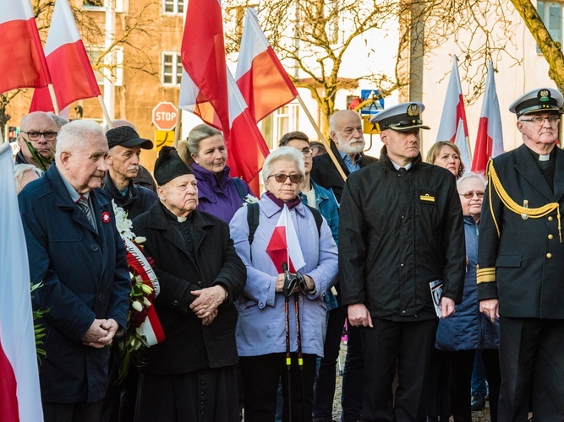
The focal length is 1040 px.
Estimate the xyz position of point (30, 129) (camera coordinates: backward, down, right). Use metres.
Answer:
(-7.81, -0.62, -1.89)

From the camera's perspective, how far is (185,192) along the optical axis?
20.8 ft

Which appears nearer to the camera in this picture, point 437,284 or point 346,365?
point 437,284

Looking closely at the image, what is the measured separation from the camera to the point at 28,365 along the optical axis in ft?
13.7

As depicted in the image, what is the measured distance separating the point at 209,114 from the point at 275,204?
2.35 m

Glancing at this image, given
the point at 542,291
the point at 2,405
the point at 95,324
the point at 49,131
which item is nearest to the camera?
the point at 2,405

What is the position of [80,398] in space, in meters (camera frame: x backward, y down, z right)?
(-5.34, 0.97, -1.04)

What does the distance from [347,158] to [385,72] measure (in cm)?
2060

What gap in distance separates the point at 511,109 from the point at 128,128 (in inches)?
103

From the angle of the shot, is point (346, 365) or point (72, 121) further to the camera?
point (346, 365)

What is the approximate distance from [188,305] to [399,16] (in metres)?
10.4

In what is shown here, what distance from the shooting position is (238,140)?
8.83 metres

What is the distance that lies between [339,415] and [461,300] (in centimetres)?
245

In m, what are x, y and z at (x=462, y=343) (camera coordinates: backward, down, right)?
(-7.50, 0.97, 1.31)

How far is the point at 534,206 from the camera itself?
657cm

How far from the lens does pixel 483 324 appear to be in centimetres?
762

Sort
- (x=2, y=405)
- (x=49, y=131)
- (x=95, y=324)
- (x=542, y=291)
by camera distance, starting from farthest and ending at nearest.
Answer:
1. (x=49, y=131)
2. (x=542, y=291)
3. (x=95, y=324)
4. (x=2, y=405)

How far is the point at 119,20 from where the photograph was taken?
40.0 meters

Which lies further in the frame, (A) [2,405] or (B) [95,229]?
(B) [95,229]

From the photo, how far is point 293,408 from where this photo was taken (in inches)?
268

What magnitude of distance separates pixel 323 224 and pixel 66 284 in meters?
2.32

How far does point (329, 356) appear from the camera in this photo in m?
8.01

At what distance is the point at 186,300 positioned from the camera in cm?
616
